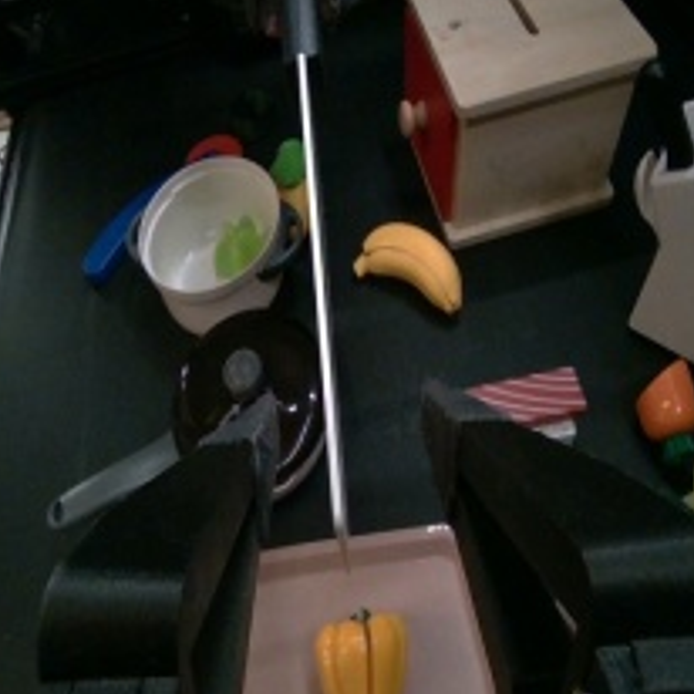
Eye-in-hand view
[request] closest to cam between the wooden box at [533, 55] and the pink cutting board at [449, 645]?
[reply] The pink cutting board.
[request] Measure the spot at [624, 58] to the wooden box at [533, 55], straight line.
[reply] Approx. 5.9 centimetres.
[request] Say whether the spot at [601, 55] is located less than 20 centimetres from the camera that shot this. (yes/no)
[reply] No.
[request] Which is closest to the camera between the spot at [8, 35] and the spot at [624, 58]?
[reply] The spot at [624, 58].
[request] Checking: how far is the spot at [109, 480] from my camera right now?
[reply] Approx. 33.6 centimetres.
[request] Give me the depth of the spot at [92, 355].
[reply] Approx. 42.8 centimetres.
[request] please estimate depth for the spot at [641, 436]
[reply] Approx. 35.6 centimetres.
